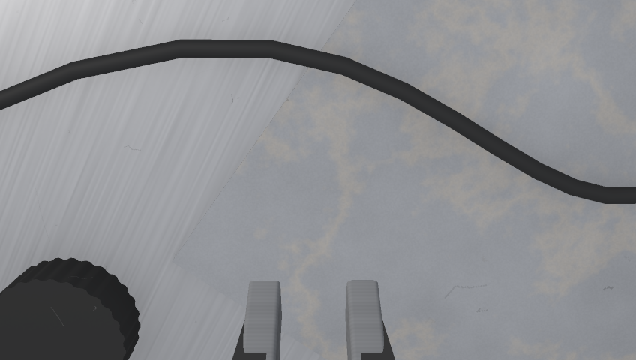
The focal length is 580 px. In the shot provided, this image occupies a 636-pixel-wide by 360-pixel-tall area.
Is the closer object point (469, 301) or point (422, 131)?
point (422, 131)

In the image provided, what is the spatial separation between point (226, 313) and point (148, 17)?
4.84 inches

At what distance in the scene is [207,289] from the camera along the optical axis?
0.796ft

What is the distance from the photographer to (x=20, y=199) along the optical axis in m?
0.232

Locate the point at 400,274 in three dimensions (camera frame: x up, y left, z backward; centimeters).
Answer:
(-3.9, -3.4, -23.8)

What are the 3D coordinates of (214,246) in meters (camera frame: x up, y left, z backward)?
(-0.027, 0.042, -0.235)

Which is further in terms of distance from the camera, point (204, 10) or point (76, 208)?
point (76, 208)

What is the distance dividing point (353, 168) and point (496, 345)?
0.328 ft

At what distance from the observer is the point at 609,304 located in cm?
24.1

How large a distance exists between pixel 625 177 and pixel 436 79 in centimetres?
8.4

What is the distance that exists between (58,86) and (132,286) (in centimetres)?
8.6

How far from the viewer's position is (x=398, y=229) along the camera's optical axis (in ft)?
0.762

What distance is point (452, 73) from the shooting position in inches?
8.43

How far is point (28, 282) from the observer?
22.1 cm

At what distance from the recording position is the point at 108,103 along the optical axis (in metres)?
0.220

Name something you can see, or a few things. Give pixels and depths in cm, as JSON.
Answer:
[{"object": "cap", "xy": [67, 314], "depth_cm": 22.5}]

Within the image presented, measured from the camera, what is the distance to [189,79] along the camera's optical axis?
217mm
